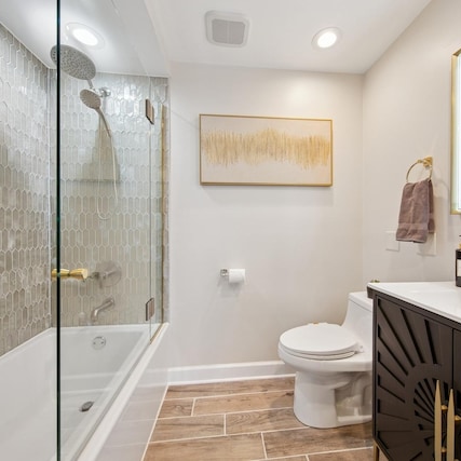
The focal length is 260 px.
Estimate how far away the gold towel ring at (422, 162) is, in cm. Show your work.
Endpoints: (407, 169), (432, 169)
True size ≈ 13.3 cm
Apparent size = 432 - 407 = 25 px
Depth = focal length * true size / apparent size = 260 * 13.3 / 25 = 138.3 cm
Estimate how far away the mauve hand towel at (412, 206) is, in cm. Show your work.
Endpoints: (427, 178), (417, 243)
True size ≈ 34.4 cm
Apparent size = sqrt((427 - 417)^2 + (243 - 178)^2) = 66 px
Depth = focal length * true size / apparent size = 260 * 34.4 / 66 = 135.5 cm
